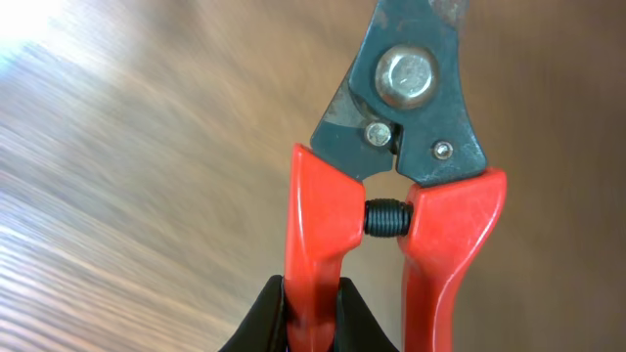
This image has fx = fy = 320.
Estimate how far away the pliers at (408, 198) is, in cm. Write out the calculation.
Real span ≈ 5.2 cm
Edge pixels: (292, 157), (492, 228)
Span in the image = √((492 - 292)² + (228 - 157)²) = 212 px
Distance = focal length · real span / span in the image = 320 · 5.2 / 212 = 7.8 cm
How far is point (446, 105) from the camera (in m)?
0.07
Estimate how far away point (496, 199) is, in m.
0.07
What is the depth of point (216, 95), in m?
0.22
